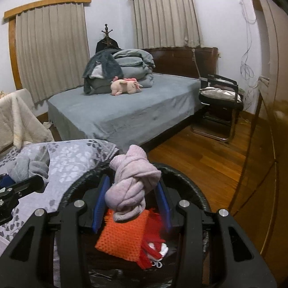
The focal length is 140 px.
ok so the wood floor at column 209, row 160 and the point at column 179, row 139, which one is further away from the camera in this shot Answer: The point at column 179, row 139, it's more distant.
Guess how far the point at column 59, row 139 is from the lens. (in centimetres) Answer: Maybe 155.2 centimetres.
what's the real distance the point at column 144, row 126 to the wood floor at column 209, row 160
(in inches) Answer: It's about 25.1 inches.
